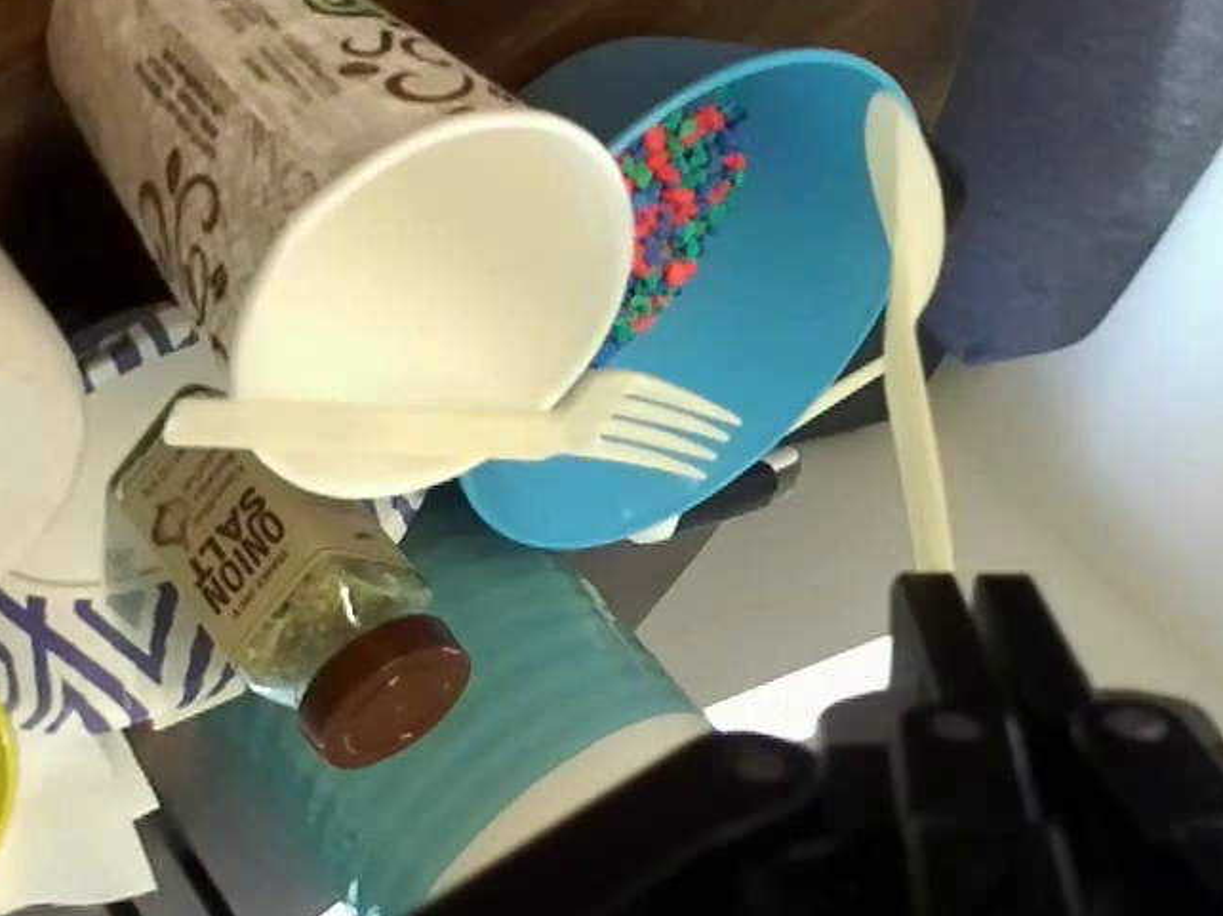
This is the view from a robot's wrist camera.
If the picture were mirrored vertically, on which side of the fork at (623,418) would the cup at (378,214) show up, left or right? Left.
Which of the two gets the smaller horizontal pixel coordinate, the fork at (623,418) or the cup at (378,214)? The cup.
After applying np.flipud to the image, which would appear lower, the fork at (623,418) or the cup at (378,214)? The cup.
